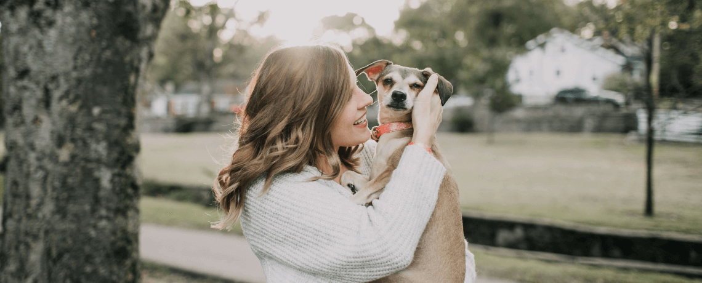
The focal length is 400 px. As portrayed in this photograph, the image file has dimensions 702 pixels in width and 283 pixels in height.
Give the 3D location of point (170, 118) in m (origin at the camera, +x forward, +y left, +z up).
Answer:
(30.47, 13.79, 1.76)

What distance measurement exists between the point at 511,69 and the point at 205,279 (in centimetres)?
2339

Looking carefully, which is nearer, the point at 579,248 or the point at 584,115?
the point at 579,248

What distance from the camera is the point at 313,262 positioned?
1.59 m

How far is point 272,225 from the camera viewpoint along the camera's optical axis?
5.47ft

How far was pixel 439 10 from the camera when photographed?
117 ft

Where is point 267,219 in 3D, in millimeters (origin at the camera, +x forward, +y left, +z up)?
(1680, 351, -330)

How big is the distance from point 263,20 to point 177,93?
4487 centimetres

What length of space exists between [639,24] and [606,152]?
12.9m

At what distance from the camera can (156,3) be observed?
287 centimetres

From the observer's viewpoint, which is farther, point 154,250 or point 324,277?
point 154,250

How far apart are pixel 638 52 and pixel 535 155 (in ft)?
31.3

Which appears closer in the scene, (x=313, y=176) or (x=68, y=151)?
(x=313, y=176)

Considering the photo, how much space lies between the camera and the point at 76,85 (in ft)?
8.22

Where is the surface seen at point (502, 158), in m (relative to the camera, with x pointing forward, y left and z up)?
(15.55, -5.91, -0.66)

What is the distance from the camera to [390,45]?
35.2 meters

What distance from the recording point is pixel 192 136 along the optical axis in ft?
83.4

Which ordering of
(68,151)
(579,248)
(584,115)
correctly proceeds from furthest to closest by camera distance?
1. (584,115)
2. (579,248)
3. (68,151)

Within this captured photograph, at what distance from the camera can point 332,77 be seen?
1764 mm

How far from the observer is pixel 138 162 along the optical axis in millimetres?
2922

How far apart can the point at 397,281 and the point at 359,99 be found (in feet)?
2.72

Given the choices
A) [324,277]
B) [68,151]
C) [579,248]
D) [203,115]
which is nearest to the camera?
[324,277]

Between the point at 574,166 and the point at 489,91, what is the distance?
35.1 ft
